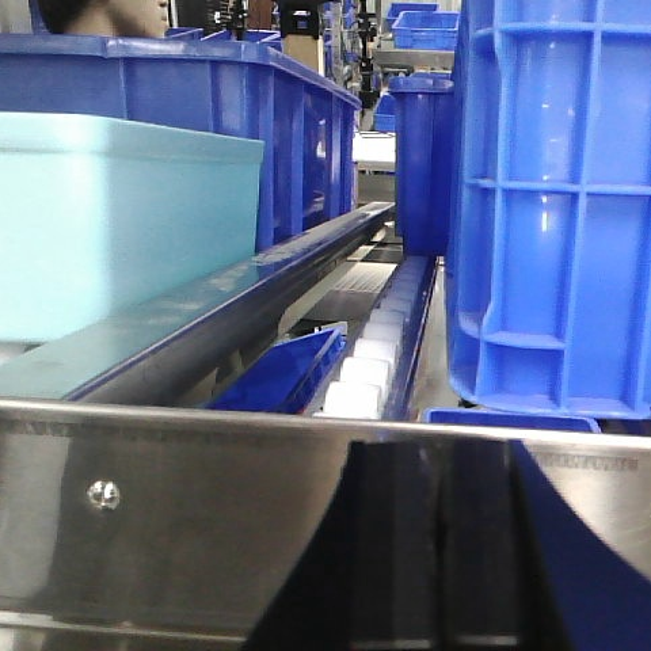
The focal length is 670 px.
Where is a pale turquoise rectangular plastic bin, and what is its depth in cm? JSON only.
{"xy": [121, 210], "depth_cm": 32.8}
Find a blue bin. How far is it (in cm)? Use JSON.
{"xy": [425, 95], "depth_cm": 62.7}
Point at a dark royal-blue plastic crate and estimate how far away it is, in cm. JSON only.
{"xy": [220, 87], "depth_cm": 50.4}
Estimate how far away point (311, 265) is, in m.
0.553
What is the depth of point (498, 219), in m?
0.243
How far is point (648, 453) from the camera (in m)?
0.193
